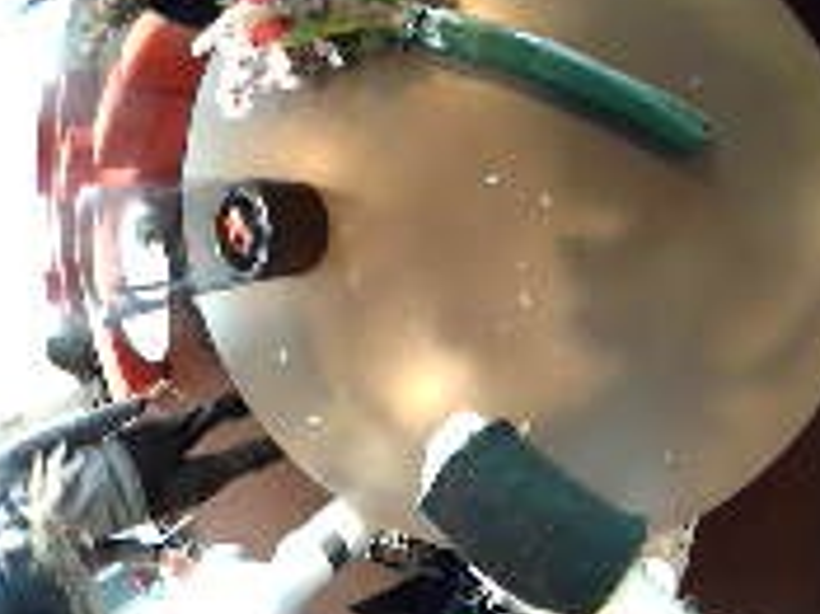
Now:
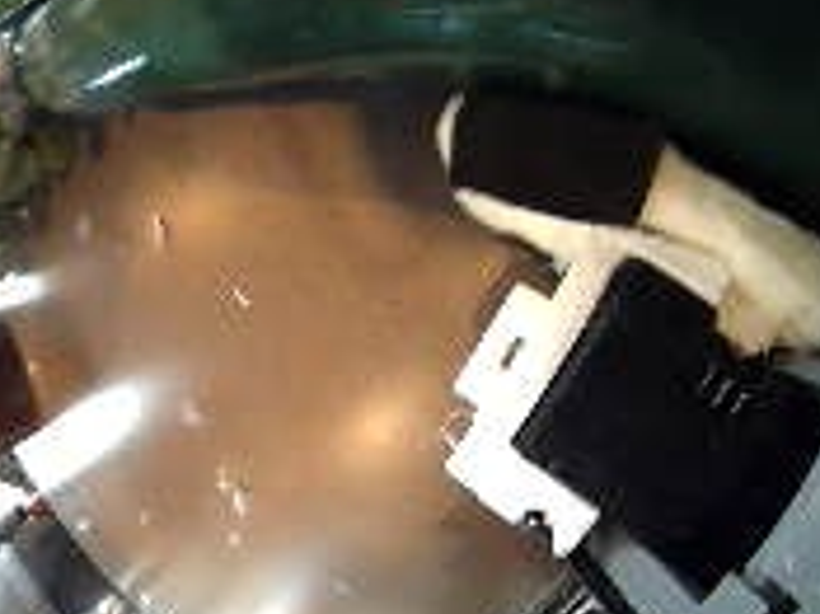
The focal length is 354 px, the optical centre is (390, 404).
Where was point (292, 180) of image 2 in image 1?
[602, 212]
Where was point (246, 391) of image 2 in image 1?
[560, 261]
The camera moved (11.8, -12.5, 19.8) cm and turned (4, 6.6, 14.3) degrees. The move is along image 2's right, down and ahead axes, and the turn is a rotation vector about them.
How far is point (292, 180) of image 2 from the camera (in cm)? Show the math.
Match in image 1: (602, 212)
Lens distortion: too large to triangulate
Depth ≈ 6.1 cm
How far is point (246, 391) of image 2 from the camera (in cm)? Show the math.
Match in image 1: (560, 261)
Lens distortion: too large to triangulate
Depth ≈ 9.2 cm
